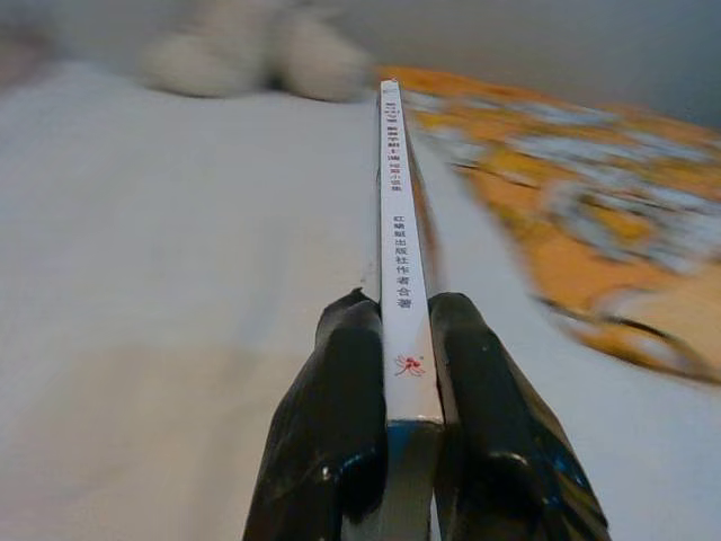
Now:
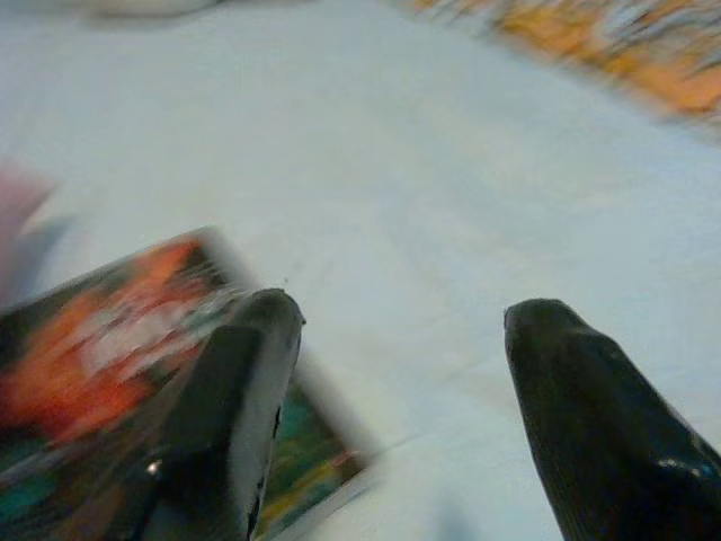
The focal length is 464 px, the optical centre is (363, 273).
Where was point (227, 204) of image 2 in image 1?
[18, 278]
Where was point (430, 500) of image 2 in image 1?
out of view
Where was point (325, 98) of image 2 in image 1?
[212, 208]
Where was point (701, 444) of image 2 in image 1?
on the gripper
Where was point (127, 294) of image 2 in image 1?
out of view
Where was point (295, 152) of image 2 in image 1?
[131, 249]
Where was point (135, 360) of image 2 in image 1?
out of view
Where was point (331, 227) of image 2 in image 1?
[73, 324]
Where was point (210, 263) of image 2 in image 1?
out of view
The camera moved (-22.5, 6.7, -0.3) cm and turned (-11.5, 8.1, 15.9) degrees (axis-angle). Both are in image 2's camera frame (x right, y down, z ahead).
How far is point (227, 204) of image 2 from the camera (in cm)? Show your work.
Match in image 1: (18, 278)
Lens distortion: small
With the camera's turn undone = (18, 278) rotated by (11.5, -8.1, -15.9) degrees = (-91, 297)
Parallax in x = -91 - 227 = -318 px
Pixels from centre = -91 - 363 = -454 px
Depth = (focal length * move right - pixels from centre * move ahead) / parallax = (464 * (-22.5) - (-454) * (-0.3)) / (-318) = (-10440 - 136.2) / (-318) = -10576.2 / (-318) = 33.3 cm
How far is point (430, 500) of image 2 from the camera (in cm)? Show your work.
Match in image 1: out of view, so can't triangulate
Depth: about 18.3 cm
